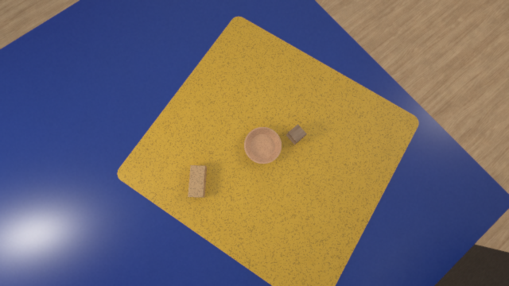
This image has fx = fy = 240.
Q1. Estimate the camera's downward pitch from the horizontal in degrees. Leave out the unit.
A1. 79

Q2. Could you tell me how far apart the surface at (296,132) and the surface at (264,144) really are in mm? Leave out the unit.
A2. 60

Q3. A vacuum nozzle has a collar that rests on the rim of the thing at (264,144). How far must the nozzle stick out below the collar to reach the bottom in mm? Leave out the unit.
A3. 10

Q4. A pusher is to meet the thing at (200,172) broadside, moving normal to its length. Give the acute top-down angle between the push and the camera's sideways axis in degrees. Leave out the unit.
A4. 1

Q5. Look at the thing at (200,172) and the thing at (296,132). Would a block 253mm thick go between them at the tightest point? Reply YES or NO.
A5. NO

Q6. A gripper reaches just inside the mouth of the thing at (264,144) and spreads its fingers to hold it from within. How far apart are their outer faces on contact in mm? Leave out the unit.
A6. 60

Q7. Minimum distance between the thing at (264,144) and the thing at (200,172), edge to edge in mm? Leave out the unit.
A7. 72

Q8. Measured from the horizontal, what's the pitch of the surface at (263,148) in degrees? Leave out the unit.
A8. 0

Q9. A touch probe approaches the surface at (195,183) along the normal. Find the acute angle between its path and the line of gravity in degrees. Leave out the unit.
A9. 0

